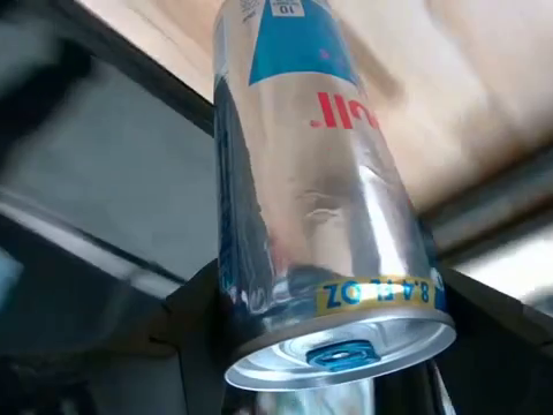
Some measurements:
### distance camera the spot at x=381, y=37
I'd say 20.6 cm.

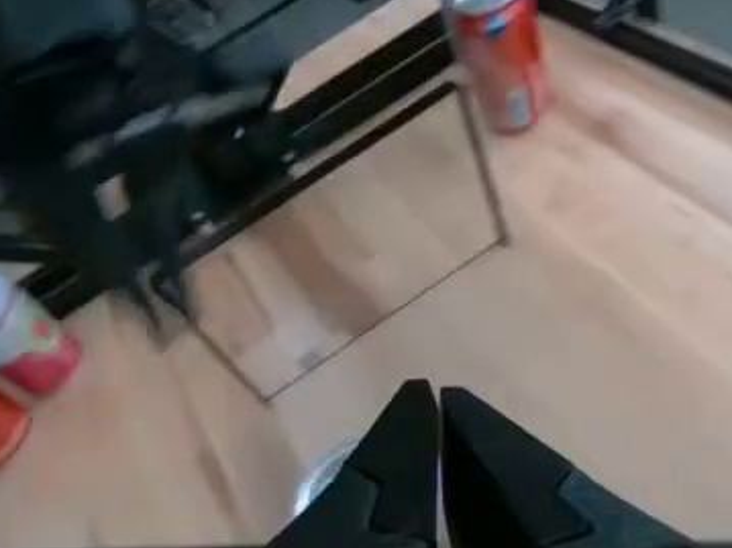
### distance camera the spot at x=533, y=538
I'd say 5.9 cm.

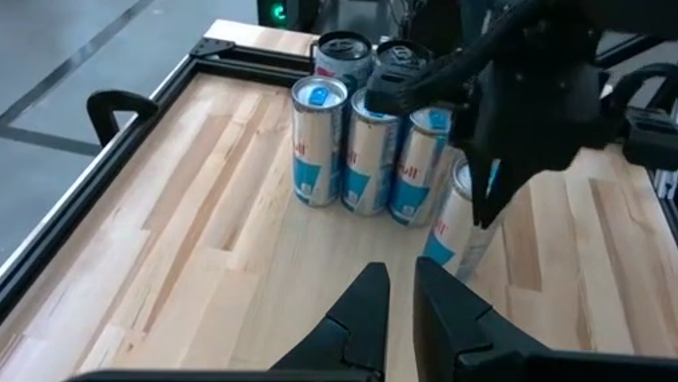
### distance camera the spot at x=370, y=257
I'd say 44.7 cm.

